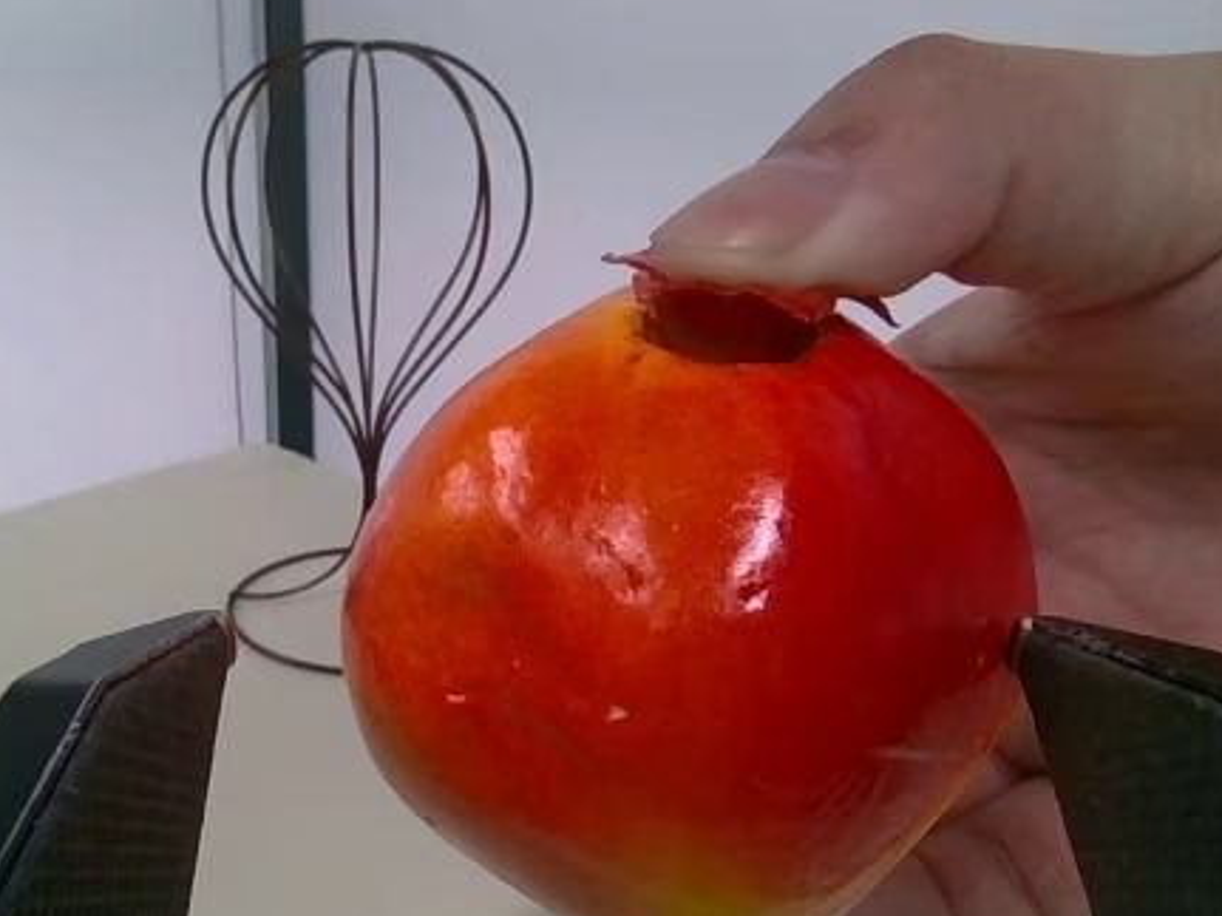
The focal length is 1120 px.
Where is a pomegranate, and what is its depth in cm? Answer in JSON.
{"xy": [693, 659], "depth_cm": 8.7}
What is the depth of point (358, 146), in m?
0.787
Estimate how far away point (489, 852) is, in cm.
11.2
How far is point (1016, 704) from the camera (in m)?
0.112
